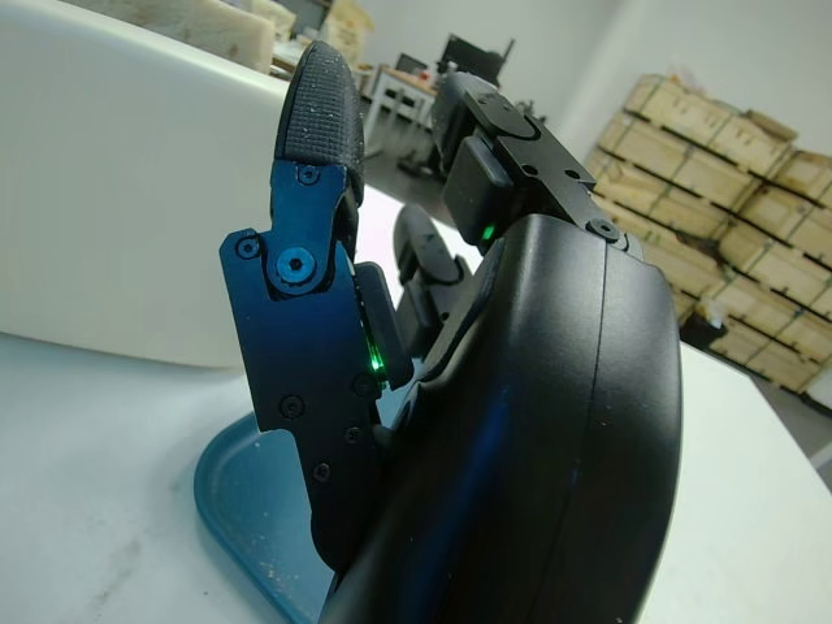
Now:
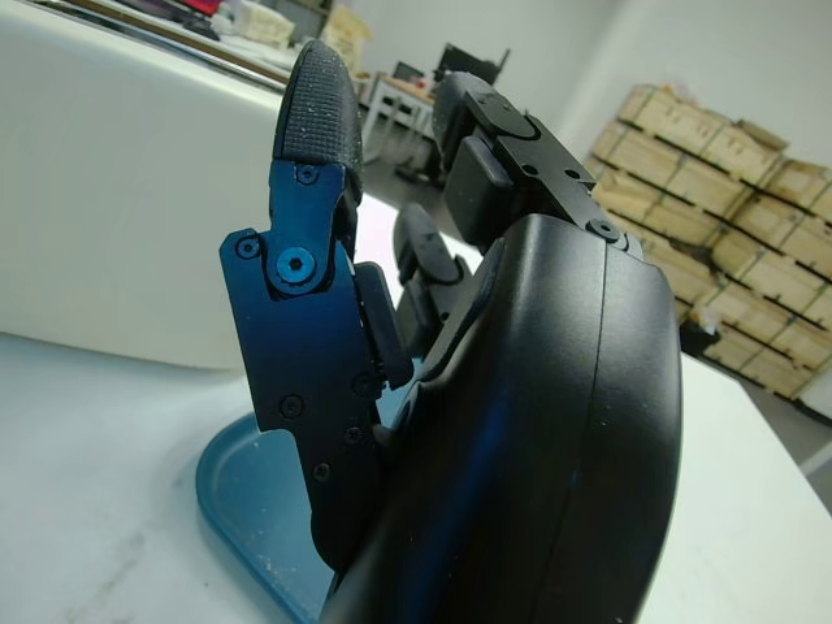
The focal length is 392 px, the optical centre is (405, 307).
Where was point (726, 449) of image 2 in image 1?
[737, 446]
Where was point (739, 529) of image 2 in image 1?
[751, 529]
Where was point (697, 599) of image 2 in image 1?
[710, 602]
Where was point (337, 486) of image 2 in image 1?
on the gripper
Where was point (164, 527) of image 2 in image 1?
[162, 533]
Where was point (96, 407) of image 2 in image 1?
[92, 408]
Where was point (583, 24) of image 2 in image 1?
[588, 13]
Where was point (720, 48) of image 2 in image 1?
[728, 37]
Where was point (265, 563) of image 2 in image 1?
[267, 570]
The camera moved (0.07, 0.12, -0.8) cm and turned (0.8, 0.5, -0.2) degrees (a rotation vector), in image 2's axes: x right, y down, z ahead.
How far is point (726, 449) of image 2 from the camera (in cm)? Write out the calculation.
In image 1: (737, 446)
Lens distortion: small
With the camera's turn undone = (737, 446) rotated by (-0.8, -0.5, 0.2) degrees = (732, 452)
Parallax in x = 732 - 726 = 6 px, too small to triangulate
Estimated depth ≈ 40.8 cm
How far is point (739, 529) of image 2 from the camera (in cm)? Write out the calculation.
In image 1: (751, 529)
Lens distortion: too large to triangulate
Estimated depth ≈ 31.7 cm
